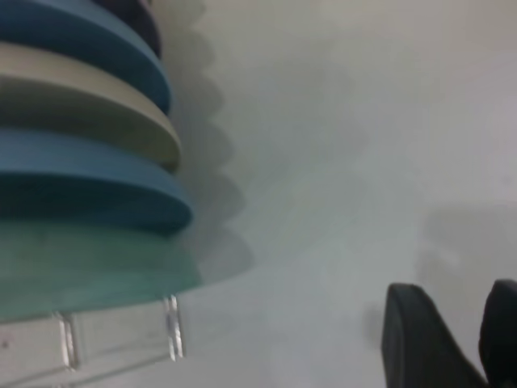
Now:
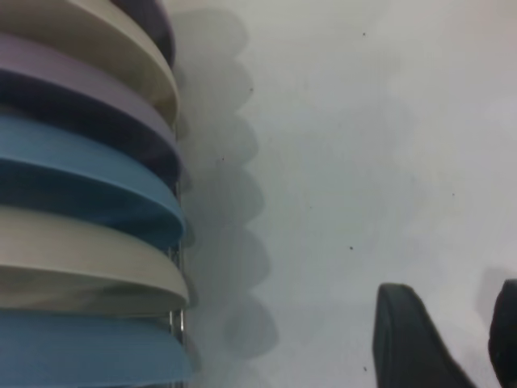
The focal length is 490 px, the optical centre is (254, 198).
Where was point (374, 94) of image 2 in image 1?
[313, 20]
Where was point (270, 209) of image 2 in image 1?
[233, 113]
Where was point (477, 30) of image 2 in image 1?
out of view
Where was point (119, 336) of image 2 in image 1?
[162, 174]
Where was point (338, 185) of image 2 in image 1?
[288, 90]
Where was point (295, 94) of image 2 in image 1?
[248, 20]
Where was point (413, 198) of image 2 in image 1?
[346, 95]
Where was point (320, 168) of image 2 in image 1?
[273, 78]
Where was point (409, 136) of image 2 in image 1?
[341, 50]
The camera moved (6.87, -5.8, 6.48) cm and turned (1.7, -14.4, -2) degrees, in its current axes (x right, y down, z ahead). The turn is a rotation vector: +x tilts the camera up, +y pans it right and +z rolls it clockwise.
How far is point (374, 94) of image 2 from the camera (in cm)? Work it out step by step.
In image 1: (313, 20)
Lens distortion: small
Without the rotation = (313, 20) rotated by (-1.7, 14.4, 2) degrees = (450, 30)
Parallax in x = 450 - 374 = 76 px
Pixels from centre = 450 - 254 = 196 px
Depth = (focal length * move right - pixels from centre * move ahead) / parallax = (490 * 6.87 - 196 * 6.48) / 76 = (3366.3 - 1270.08) / 76 = 2096.22 / 76 = 27.6 cm
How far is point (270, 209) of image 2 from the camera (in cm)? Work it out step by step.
In image 1: (233, 113)
Lens distortion: small
Without the rotation = (233, 113) rotated by (-1.7, 14.4, 2) degrees = (360, 128)
Parallax in x = 360 - 270 = 90 px
Pixels from centre = 360 - 254 = 106 px
Depth = (focal length * move right - pixels from centre * move ahead) / parallax = (490 * 6.87 - 106 * 6.48) / 90 = (3366.3 - 686.88) / 90 = 2679.42 / 90 = 29.8 cm
